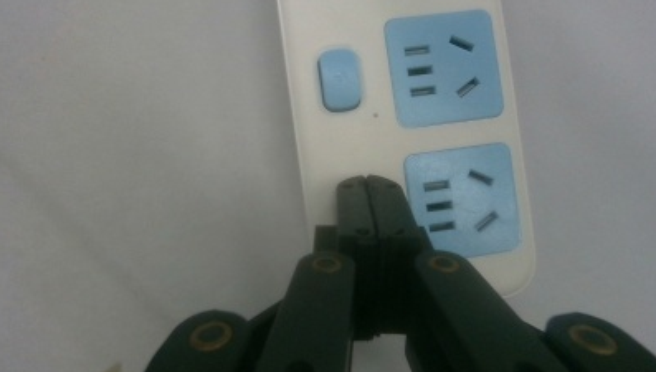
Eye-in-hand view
How far is the power strip at [309, 108] from me, looking through this camera? 10.7 centimetres
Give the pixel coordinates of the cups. I can't spot any cups.
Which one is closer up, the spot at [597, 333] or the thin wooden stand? No thin wooden stand in view, so I can't say.
